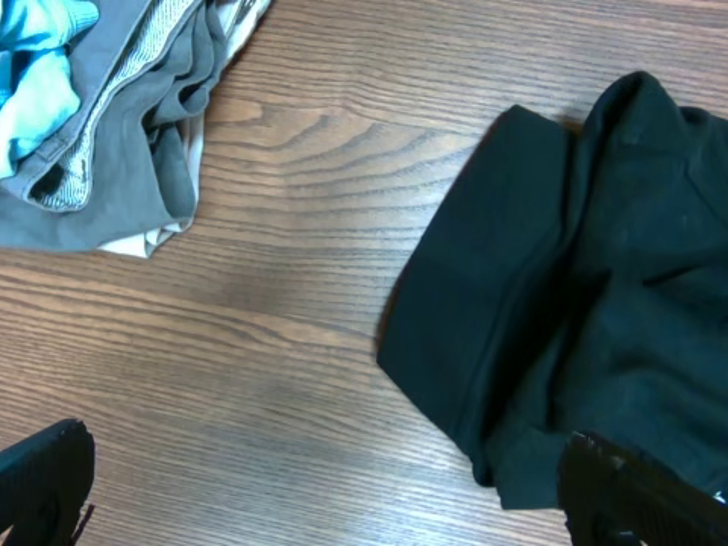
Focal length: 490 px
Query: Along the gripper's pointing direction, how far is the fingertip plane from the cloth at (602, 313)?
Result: Roughly 0.117 m.
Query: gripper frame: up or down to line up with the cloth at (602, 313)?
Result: Down.
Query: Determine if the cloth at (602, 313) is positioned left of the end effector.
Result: No
